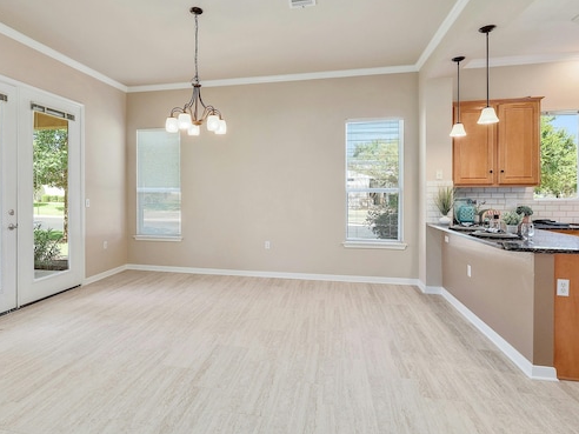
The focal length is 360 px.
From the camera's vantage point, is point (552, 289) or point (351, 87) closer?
point (552, 289)

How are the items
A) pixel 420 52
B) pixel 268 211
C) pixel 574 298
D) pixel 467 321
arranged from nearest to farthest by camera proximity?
pixel 574 298, pixel 467 321, pixel 420 52, pixel 268 211

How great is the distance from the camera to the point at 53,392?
217 centimetres

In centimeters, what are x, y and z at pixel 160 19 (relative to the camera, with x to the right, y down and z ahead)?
(-134, -203, 364)

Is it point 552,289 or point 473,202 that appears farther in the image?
point 473,202

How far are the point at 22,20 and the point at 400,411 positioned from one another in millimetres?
4835

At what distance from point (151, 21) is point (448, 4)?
2.94m

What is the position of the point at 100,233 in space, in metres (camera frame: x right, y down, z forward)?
(-2.92, 0.25, 5.29)

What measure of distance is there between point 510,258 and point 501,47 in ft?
9.77

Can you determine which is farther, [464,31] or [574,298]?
[464,31]

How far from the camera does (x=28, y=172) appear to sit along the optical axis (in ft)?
12.8

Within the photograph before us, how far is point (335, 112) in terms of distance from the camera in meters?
5.46

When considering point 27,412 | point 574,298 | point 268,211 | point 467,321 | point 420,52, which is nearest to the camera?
point 27,412

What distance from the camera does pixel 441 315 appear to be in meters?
3.98

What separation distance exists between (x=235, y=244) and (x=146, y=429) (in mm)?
3950

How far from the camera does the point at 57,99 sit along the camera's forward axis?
434 cm

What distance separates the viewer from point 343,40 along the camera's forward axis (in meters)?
4.32

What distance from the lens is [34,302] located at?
400cm

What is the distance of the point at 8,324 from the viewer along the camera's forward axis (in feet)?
11.0

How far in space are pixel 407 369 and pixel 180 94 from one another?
517 centimetres

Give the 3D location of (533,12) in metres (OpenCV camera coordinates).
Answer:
(2.33, -1.96, 3.71)

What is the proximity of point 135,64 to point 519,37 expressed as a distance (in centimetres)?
474

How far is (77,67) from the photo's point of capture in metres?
4.71
